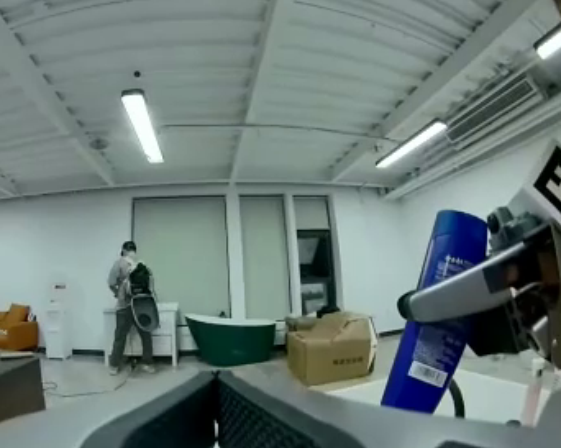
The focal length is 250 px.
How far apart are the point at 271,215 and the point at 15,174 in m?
4.20

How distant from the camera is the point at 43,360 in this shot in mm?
2013

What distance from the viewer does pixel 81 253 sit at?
2.90m

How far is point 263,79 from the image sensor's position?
1967 mm

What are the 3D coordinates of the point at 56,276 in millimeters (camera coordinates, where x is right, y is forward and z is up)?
(-3325, 2679, -740)

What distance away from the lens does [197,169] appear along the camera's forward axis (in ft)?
11.80

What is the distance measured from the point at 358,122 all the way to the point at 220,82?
1716 mm

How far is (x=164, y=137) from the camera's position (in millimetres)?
2673

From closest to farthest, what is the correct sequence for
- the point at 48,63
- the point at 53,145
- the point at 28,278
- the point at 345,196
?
the point at 48,63
the point at 53,145
the point at 28,278
the point at 345,196

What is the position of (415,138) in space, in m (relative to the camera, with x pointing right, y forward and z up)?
(1.563, 2.785, 0.972)

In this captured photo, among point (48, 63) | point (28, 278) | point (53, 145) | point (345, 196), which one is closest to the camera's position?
point (48, 63)

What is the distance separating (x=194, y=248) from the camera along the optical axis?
358.4 cm

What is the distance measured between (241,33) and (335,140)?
201.9cm

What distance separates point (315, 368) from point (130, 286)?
228.0cm

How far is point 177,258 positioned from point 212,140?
1.80m

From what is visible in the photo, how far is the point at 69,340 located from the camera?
2.46 m

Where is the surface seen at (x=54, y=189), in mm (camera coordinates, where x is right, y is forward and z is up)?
(-3441, 2843, 660)

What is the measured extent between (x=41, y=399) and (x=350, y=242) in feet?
14.53

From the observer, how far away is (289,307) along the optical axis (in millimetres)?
3886

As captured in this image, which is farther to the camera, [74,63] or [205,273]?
[205,273]

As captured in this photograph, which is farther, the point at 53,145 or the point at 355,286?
the point at 355,286

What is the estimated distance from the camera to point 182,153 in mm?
3093
